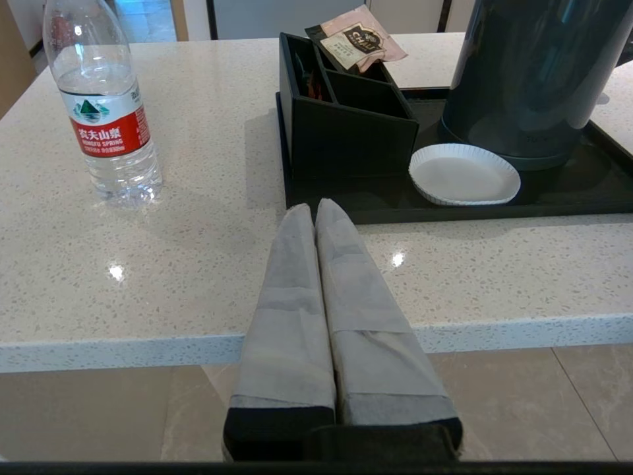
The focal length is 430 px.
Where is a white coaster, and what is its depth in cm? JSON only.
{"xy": [463, 174], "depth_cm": 43.1}
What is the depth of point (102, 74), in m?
0.323
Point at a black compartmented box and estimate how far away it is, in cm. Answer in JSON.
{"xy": [343, 113], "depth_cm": 37.9}
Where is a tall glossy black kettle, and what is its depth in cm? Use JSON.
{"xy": [537, 72], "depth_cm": 38.0}
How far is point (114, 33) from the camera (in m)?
0.321
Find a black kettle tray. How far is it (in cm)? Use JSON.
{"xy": [629, 192], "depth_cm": 40.6}
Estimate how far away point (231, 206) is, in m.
0.411
